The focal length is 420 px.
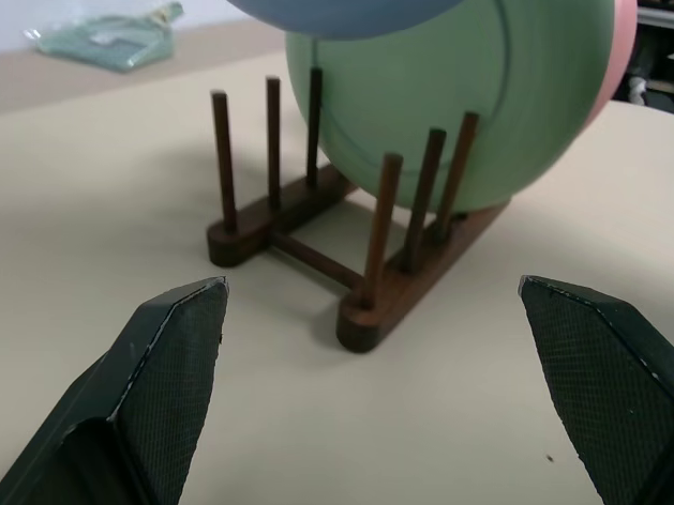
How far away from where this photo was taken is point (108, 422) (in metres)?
0.055

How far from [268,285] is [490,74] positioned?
162 millimetres

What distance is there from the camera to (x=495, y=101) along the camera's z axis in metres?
0.219

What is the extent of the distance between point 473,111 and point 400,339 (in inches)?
4.93

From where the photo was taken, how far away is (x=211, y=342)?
0.297ft

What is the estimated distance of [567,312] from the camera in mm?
84

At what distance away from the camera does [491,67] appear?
212 mm

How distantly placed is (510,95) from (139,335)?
211mm

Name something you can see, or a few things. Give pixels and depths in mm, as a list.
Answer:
- green plate (464, 93): 226 mm

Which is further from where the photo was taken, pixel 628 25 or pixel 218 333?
pixel 628 25

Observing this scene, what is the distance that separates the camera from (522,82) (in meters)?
0.207

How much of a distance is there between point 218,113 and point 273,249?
0.085 metres

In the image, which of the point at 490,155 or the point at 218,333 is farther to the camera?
the point at 490,155

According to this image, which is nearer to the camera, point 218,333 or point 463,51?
point 218,333

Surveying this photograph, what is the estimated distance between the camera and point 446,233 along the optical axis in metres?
0.254

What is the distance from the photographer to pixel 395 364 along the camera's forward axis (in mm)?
200

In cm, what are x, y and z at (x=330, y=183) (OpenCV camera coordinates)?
(-0.4, -4.9, 30.2)

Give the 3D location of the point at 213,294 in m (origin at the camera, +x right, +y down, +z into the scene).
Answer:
(-0.027, 0.009, 0.093)
